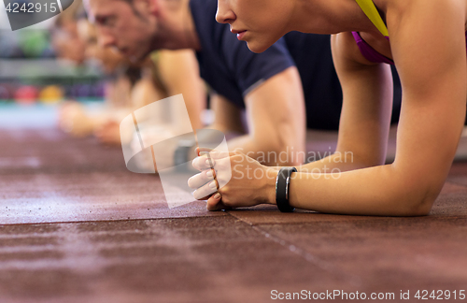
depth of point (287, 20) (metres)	1.024
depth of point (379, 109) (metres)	1.167
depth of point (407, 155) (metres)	0.967
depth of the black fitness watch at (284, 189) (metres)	1.045
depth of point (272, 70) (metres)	1.433
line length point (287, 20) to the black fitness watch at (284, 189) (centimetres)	22.8
